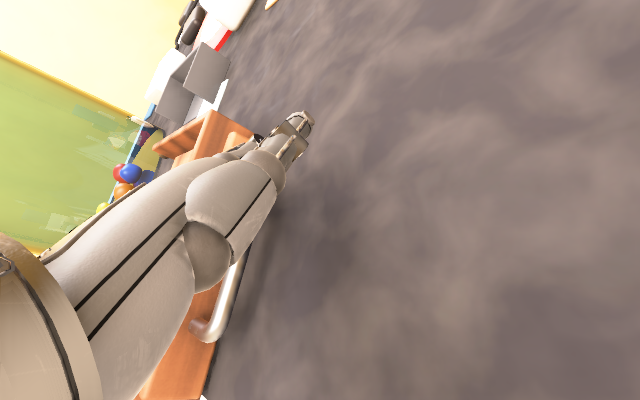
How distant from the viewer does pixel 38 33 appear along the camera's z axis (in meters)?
1.38

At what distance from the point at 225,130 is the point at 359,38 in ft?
0.43

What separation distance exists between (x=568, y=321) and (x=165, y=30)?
2.14m

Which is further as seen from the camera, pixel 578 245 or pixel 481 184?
pixel 481 184

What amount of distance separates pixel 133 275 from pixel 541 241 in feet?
0.42

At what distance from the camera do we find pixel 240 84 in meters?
0.42

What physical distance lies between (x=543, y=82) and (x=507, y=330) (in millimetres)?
104

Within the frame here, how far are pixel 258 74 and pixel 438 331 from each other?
1.166ft

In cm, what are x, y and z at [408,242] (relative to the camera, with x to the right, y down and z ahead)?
(4.4, 2.1, 15.5)

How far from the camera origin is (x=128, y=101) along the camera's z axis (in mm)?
1608

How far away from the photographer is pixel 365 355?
0.15 m

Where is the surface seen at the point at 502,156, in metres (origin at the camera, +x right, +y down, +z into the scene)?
(0.079, -0.019, 0.137)

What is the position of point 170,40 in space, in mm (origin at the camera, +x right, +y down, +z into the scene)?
(-841, -897, 1766)

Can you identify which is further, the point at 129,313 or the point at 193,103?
the point at 193,103

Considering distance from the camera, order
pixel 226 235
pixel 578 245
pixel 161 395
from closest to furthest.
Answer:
pixel 226 235 < pixel 578 245 < pixel 161 395

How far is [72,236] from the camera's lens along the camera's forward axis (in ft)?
0.21

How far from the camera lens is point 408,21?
216 mm

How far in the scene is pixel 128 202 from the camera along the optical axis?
0.08 m

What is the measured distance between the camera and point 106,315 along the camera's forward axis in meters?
0.05

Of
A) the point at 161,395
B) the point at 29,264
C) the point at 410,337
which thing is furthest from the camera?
the point at 161,395

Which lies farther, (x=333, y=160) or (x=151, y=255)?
(x=333, y=160)

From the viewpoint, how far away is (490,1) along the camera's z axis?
171 millimetres

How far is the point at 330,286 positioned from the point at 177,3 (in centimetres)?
216.9
